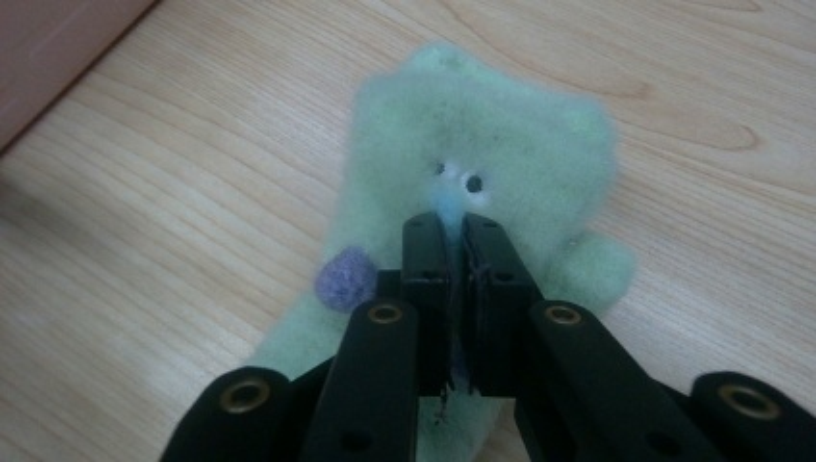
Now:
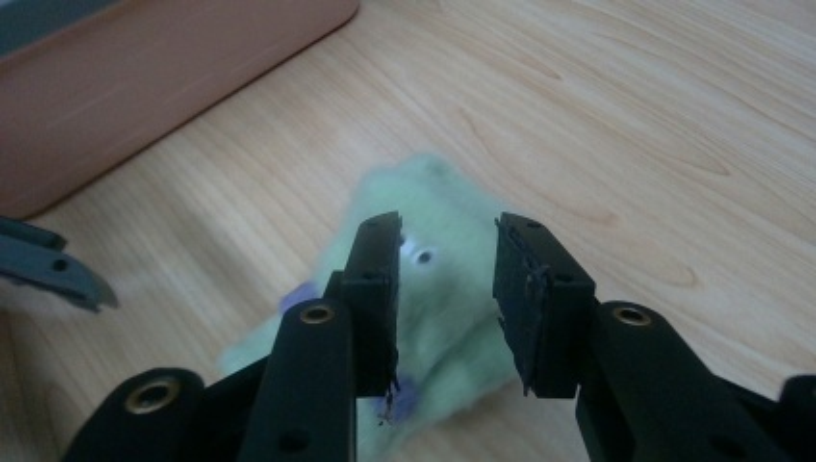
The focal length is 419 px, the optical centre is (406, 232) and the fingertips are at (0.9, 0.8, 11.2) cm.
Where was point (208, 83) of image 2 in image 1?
[86, 19]
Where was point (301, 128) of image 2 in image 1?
[237, 56]
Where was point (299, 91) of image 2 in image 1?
[219, 11]
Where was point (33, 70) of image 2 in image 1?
out of view
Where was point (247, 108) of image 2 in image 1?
[154, 47]
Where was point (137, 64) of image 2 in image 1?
out of view
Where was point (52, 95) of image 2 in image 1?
out of view
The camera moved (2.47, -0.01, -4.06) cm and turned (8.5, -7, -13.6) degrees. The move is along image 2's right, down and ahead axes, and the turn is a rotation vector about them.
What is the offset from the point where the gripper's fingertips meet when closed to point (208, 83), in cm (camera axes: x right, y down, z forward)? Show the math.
In image 1: (86, 19)
Lens distortion: small
Without the rotation = (86, 19) rotated by (-8.5, 7, 13.6) degrees = (221, 51)
Shift in y = 51 − 83 = -32 px
Pixels from centre = 51 − 232 = -181 px
Depth = (focal length × move down − pixels from centre × move ahead) / shift = (419 × (-0.01) − (-181) × (-4.06)) / (-32) = (-4.19 − 734.86) / (-32) = -739.05 / (-32) = 23.1 cm
Right of the camera = (x − centre x) × depth / focal length = (208 − 406) × 23.1 / 419 = -10.9 cm
Down from the camera = (y − centre y) × depth / focal length = (83 − 232) × 23.1 / 419 = -8.2 cm
From the fingertips = (right, down, depth) − fingertips = (-10.9, -8.2, 23.1) − (0.9, 0.8, 11.2) = (-11.8, -9.0, 11.9) cm
Between the fingers? no
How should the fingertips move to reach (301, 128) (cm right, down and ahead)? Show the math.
In image 1: (237, 56)
Lens distortion: small
Without the rotation = (237, 56) rotated by (-8.5, 7, 13.6) degrees = (335, 104)
Shift in x = 335 − 301 = 34 px
Pixels from centre = 335 − 406 = -71 px
Depth = (focal length × move right − pixels from centre × move ahead) / shift = (419 × 2.47 − (-71) × (-4.06)) / 34 = (1034.93 − 288.26) / 34 = 746.67 / 34 = 22.0 cm
Right of the camera = (x − centre x) × depth / focal length = (301 − 406) × 22.0 / 419 = -5.5 cm
Down from the camera = (y − centre y) × depth / focal length = (128 − 232) × 22.0 / 419 = -5.5 cm
From the fingertips = (right, down, depth) − fingertips = (-5.5, -5.5, 22.0) − (0.9, 0.8, 11.2) = (-6.4, -6.3, 10.8) cm
Between the fingers? no
